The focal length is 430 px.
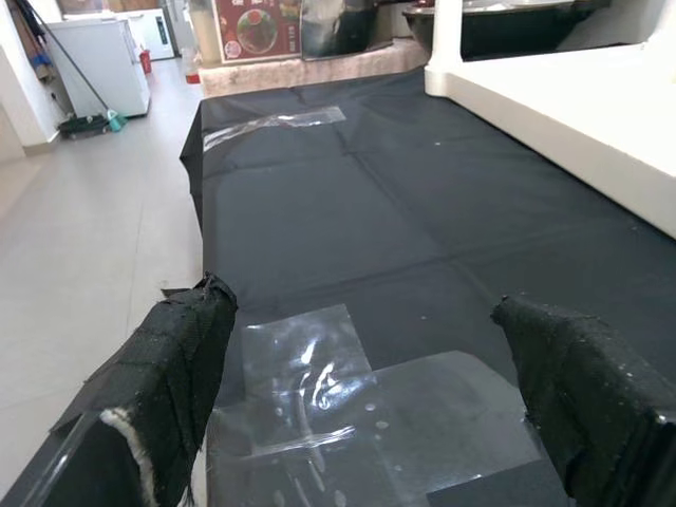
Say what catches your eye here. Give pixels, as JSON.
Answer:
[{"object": "clear plastic bag", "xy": [306, 381]}]

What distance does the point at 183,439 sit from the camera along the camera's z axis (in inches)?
2.90

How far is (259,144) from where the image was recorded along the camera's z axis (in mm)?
448

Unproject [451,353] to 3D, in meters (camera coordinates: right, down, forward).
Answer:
(0.053, 0.047, 0.205)

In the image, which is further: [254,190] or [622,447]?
[254,190]

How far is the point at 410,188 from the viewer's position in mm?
351

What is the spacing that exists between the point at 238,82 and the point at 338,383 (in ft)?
2.849

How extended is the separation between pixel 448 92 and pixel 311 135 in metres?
0.210

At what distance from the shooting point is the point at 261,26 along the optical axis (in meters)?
0.908

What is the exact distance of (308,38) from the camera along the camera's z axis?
0.922 metres

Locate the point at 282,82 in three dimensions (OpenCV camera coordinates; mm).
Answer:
(-128, -377, 948)

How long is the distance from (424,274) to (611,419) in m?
0.192

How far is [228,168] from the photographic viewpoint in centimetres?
39.7

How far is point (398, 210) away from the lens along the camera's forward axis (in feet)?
1.058

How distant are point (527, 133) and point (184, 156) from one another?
1.697 ft

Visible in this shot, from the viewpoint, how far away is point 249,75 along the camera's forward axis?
0.920 meters
